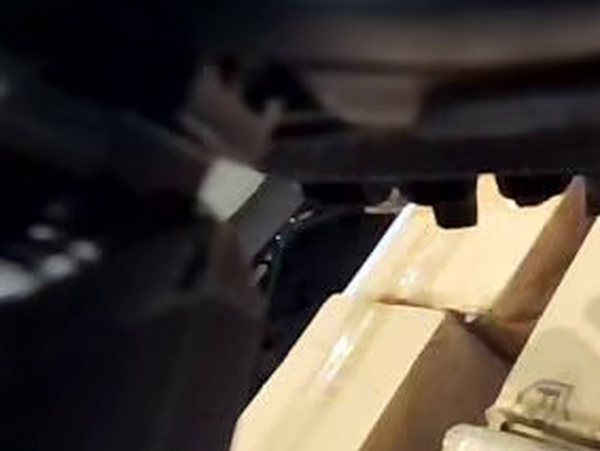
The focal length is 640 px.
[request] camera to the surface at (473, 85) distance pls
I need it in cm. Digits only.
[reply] 5.7
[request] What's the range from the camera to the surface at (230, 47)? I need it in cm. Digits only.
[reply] 5.5
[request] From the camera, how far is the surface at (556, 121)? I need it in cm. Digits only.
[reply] 6.2
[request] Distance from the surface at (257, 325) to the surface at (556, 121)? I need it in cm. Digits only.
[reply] 3.6
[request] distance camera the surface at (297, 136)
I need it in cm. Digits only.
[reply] 6.5
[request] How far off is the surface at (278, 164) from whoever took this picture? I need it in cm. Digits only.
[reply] 6.9
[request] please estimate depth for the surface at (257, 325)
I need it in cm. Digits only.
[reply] 6.2
